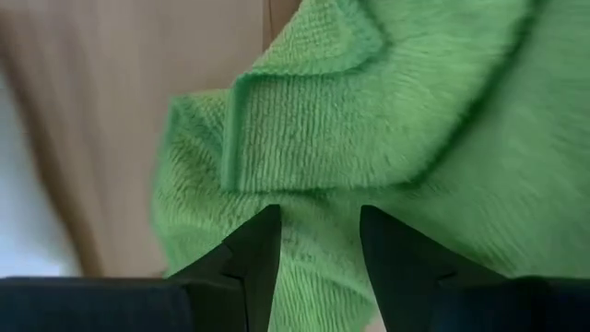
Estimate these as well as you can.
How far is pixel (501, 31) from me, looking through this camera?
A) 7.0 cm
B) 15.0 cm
A
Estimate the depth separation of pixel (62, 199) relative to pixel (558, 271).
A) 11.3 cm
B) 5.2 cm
B
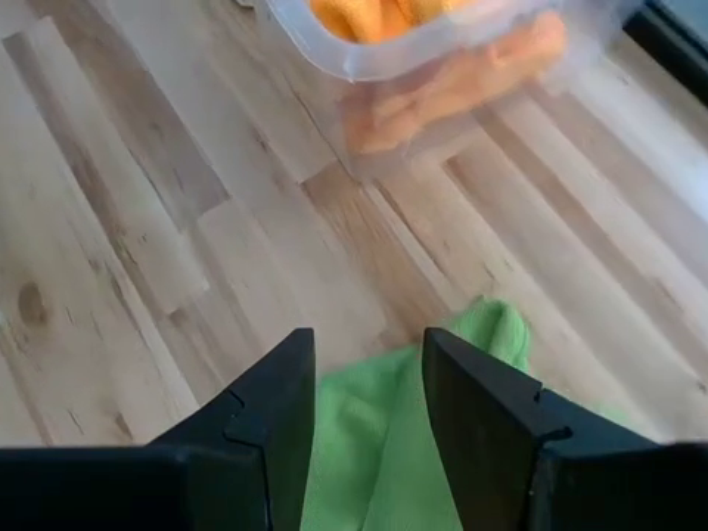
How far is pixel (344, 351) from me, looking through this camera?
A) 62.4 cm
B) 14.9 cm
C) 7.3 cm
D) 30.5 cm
D
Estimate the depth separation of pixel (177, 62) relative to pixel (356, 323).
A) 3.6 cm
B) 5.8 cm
B
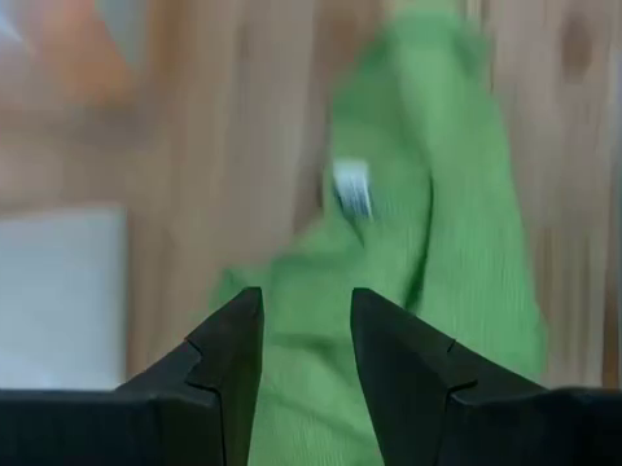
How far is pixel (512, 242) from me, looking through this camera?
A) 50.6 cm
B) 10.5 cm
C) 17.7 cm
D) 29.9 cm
C
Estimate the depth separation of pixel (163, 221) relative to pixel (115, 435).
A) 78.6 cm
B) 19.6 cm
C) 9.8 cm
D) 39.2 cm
B
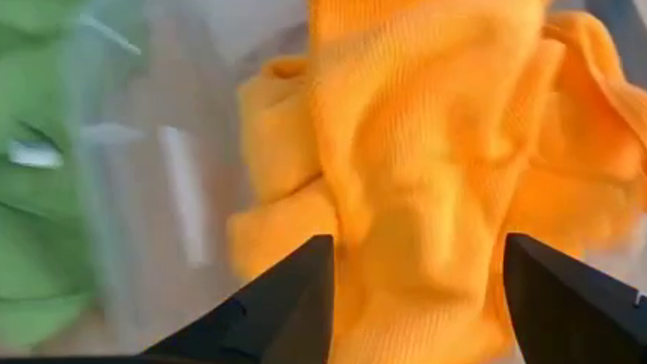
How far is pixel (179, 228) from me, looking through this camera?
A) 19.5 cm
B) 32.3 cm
B
